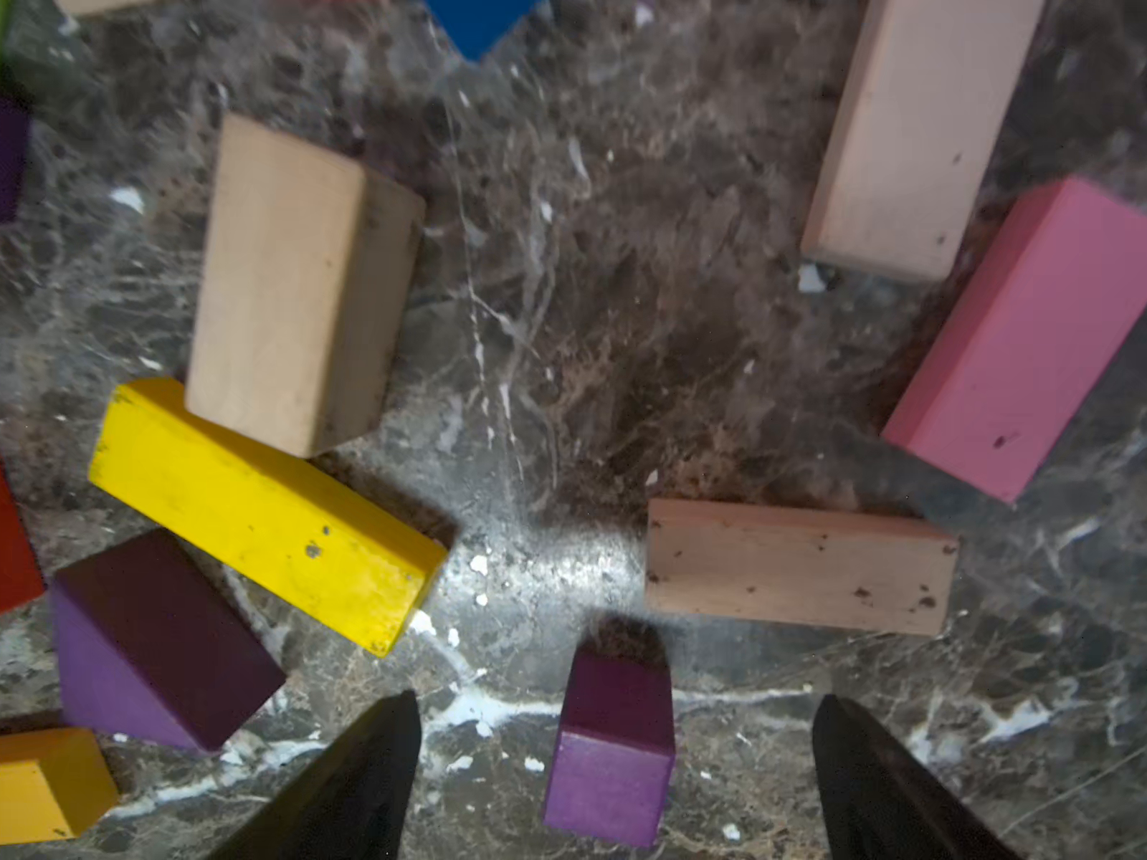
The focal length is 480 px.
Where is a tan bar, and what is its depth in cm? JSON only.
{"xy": [799, 567], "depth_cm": 12.2}
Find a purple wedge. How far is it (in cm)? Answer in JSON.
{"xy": [154, 640], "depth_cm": 13.3}
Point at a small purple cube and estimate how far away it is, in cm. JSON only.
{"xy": [611, 743], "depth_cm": 11.7}
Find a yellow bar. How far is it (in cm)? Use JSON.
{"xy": [266, 514], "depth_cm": 12.8}
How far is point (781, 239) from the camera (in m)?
0.118
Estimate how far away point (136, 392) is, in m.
0.125
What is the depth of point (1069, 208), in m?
0.100
